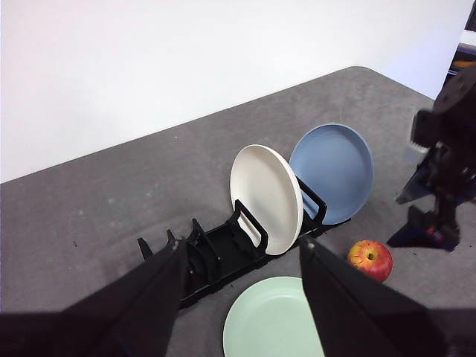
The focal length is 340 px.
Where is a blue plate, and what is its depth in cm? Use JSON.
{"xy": [331, 159], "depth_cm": 67.4}
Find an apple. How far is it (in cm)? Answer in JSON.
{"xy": [369, 256], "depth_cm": 55.9}
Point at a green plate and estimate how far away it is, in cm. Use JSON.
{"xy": [270, 323], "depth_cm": 54.5}
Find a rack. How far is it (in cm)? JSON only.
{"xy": [213, 259], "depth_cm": 61.5}
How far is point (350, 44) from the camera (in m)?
1.125
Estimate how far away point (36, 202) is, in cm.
75.8
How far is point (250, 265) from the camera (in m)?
0.608
